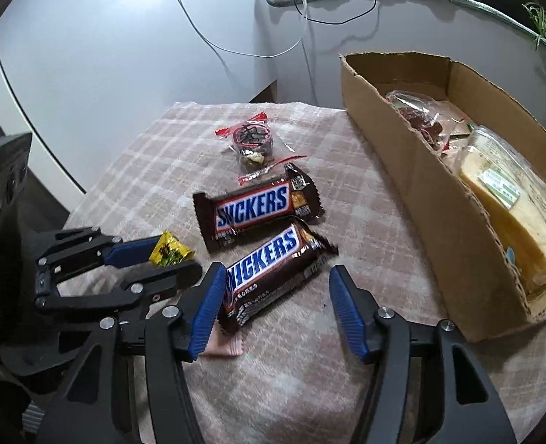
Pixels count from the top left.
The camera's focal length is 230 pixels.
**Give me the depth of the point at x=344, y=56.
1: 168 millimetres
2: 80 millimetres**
1

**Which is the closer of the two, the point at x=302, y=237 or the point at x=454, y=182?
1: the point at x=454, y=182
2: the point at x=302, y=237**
1

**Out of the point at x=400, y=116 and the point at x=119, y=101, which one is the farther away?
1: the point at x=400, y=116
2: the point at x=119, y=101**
2

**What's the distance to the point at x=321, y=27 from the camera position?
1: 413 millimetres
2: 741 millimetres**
1

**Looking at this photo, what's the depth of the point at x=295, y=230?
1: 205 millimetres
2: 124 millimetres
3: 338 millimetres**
2

